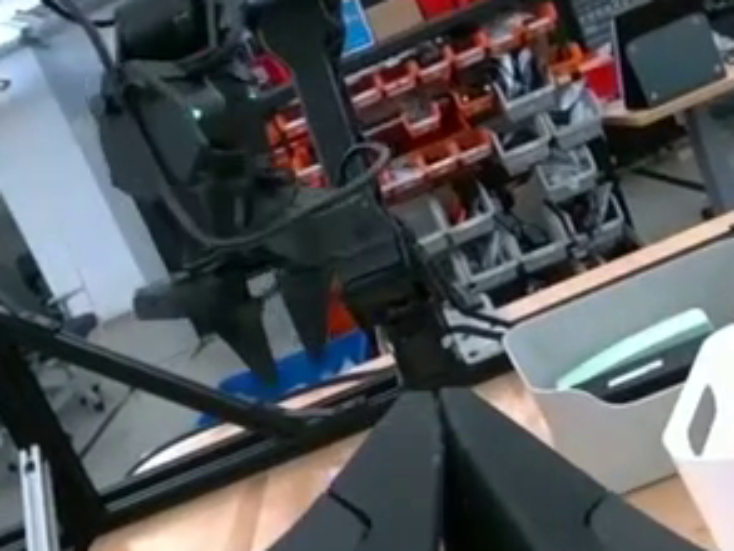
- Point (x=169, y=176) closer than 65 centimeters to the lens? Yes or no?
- Yes
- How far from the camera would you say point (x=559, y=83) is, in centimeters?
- 237.3 centimeters
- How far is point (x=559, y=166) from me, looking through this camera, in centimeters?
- 240.0 centimeters
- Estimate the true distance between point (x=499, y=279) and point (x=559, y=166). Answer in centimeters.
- 37.9 centimeters
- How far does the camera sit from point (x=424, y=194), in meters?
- 2.445 meters
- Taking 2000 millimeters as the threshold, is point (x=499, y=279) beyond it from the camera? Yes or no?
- Yes
